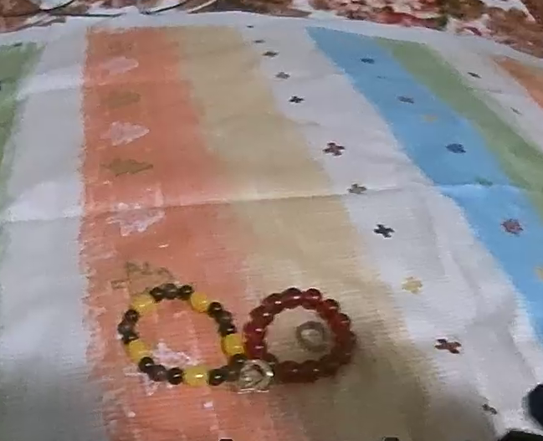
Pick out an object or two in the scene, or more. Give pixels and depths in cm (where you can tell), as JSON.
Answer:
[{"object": "striped mat", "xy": [381, 182], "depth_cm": 46.9}, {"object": "red bracelet", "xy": [300, 335]}, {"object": "yellow bracelet", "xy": [182, 335]}]

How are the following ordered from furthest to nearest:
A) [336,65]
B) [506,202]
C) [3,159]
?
[336,65], [506,202], [3,159]

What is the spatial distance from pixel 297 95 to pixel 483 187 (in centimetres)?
23.1

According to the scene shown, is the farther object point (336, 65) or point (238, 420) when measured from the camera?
point (336, 65)

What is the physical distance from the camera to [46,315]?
0.308 metres

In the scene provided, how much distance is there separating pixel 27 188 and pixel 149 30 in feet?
1.206

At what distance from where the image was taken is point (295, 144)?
1.650ft

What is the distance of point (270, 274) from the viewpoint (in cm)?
36.2

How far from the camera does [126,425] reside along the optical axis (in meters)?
0.256

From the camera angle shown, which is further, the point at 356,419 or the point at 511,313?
the point at 511,313

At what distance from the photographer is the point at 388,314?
1.143 ft

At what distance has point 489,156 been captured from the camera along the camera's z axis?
0.551 m

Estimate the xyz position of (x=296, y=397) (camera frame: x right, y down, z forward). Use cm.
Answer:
(1.4, 10.3, 28.8)

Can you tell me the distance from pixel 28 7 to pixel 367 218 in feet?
2.223

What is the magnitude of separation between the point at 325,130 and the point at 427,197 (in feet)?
0.435

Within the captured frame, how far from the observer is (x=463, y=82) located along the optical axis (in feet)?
2.363

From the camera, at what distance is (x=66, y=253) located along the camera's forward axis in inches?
13.93

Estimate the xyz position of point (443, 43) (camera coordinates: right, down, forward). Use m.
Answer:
(0.290, -0.323, 0.838)
